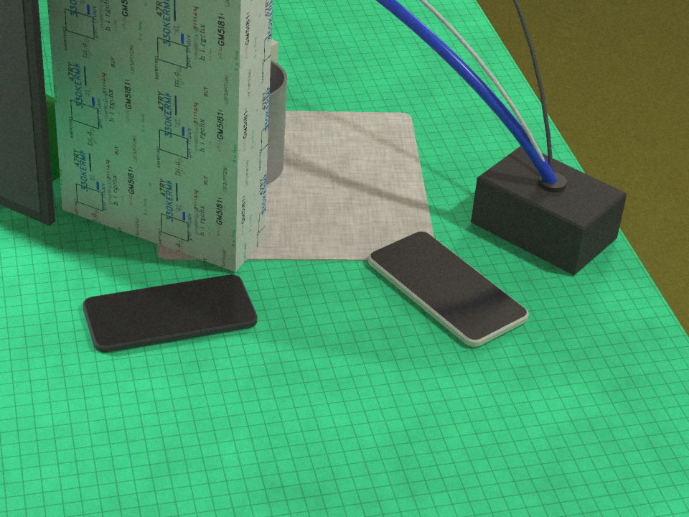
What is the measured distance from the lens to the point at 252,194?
1361 mm

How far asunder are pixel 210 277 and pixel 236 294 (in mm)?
34

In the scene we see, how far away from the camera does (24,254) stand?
139.0 centimetres

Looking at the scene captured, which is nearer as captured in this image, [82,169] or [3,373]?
[3,373]

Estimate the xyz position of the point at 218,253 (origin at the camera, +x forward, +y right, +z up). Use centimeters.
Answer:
(138.1, -11.9, 0.4)

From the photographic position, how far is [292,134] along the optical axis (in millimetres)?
1574

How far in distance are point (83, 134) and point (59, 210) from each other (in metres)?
0.108

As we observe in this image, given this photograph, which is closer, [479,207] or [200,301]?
[200,301]

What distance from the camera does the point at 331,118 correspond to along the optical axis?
1604 mm

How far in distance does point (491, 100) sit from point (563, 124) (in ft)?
6.050

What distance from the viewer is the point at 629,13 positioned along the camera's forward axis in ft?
11.841

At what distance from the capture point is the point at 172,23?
49.24 inches

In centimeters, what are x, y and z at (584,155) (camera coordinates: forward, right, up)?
(310.5, 51.0, 21.9)

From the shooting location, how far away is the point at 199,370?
1279mm

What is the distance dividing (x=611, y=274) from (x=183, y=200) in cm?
42.0

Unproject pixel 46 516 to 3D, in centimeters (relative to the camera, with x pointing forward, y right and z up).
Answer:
(114.0, -23.2, -20.1)

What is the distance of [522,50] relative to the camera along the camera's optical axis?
11.267ft

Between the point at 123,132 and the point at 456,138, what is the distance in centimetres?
40.6

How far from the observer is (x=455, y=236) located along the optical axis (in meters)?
1.453

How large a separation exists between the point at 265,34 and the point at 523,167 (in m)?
0.321
